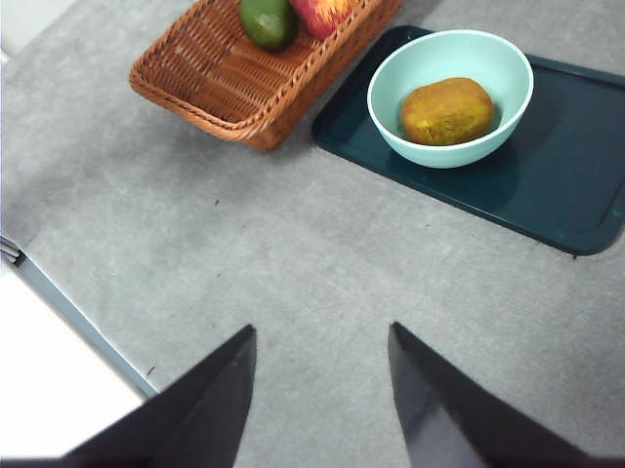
[request] Can you see the brownish-orange fruit? True or false?
[reply] True.
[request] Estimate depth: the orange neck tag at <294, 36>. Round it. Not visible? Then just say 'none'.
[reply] none
[request] Let me know the depth of the tray at <557, 185>. Round it. Not visible? Then just say 'none'.
[reply] 33 cm.
[request] From this vantage point, how far off is the point at <338, 317>? Round it.
[reply] 33 cm.
[request] Distance between the point at <436, 253> and the point at <233, 206> please
Round it.
[reply] 19 cm.
[request] What distance separates the teal bowl from the camera? Round it. Not visible? Then just say 'none'.
[reply] 37 cm.
